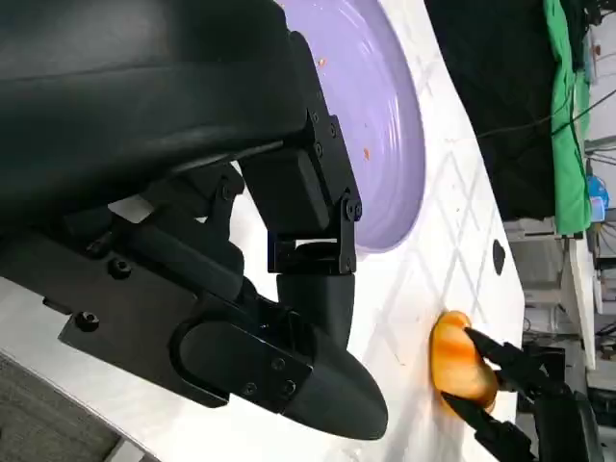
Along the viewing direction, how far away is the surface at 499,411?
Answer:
55.3cm.
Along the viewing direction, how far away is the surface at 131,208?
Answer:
16.0cm.
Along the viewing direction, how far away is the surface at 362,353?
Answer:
28.8cm.
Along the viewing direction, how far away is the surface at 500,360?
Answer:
34.5cm.
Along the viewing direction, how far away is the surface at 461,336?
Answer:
37.3cm.
